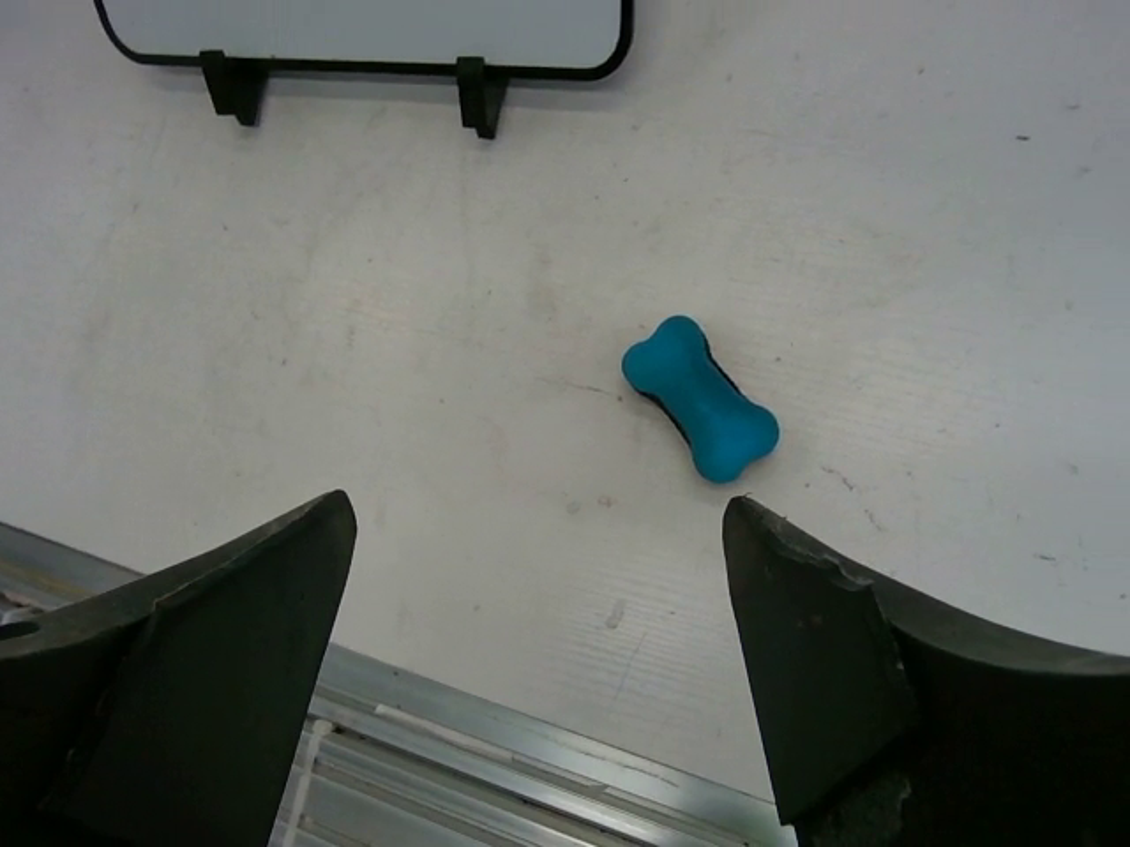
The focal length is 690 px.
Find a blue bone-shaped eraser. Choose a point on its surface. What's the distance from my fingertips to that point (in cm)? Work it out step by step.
Where the fingertips would meet: pixel (536, 510), depth ≈ 14.9 cm
Blue bone-shaped eraser: pixel (673, 369), depth ≈ 29.7 cm
Ahead = object depth - fingertip depth = 29.7 - 14.9 = 14.8 cm
Right of the fingertips ≈ 5.3 cm
Down from the fingertips ≈ -4.4 cm
Distance = √(ahead² + right² + down²) = √(14.8² + 5.3² + (-4.4)²) = 16.3 cm
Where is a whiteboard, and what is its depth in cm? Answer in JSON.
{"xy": [555, 39], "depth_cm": 30.8}
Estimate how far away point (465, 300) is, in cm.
34.7
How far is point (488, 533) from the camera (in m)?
0.335
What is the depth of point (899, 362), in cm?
29.4
